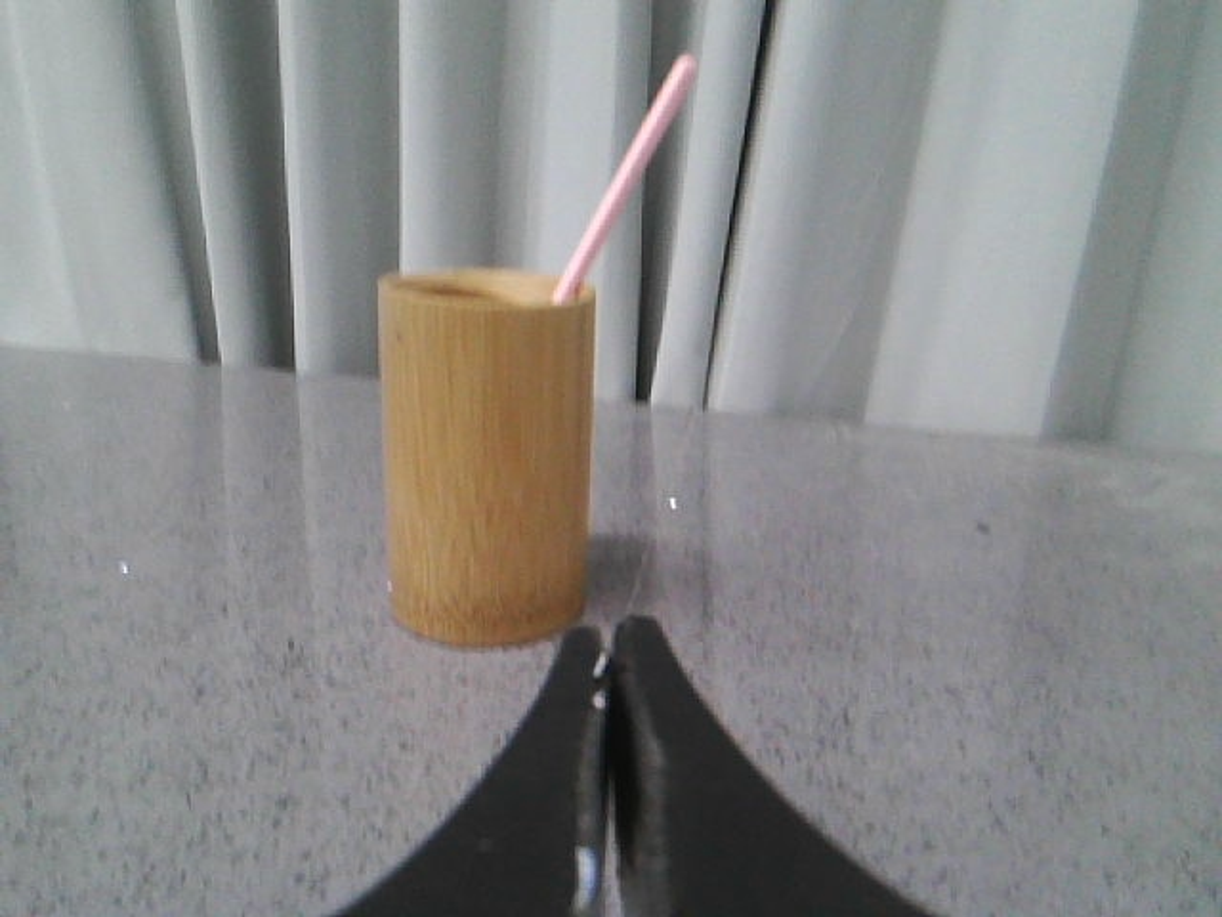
i need the depth for the holder
Roughly is fine.
roughly 327 mm
What's the actual width across the holder? Roughly is fine.
roughly 75 mm
Length of the holder (longest side)? Roughly is fine.
roughly 150 mm
